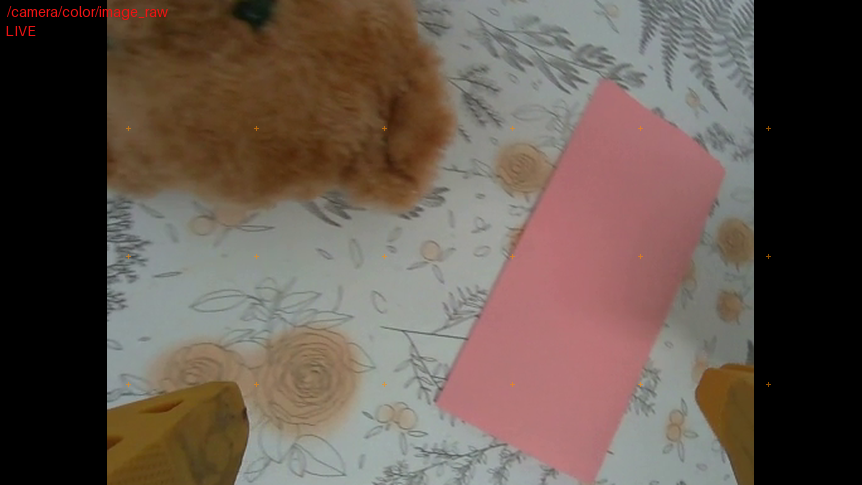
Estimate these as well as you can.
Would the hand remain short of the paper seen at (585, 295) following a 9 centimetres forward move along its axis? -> yes
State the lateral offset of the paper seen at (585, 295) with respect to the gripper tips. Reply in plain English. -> The side offset from the fingertips to the paper seen at (585, 295) works out to 5.6 centimetres to the right.
